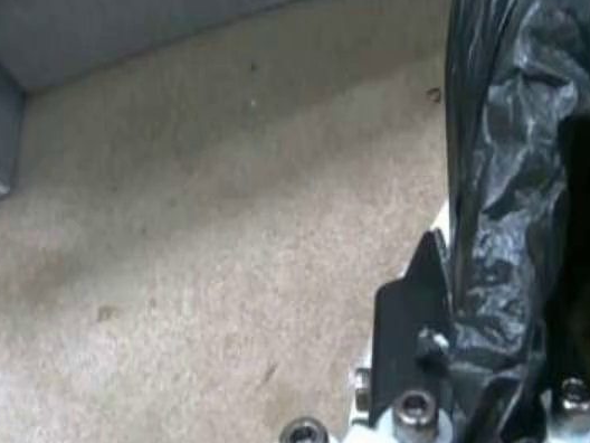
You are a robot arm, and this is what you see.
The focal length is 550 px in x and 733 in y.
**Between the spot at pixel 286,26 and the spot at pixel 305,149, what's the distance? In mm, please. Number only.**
146

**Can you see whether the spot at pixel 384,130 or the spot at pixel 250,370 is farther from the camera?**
spot at pixel 384,130

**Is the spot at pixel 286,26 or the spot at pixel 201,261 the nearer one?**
spot at pixel 201,261

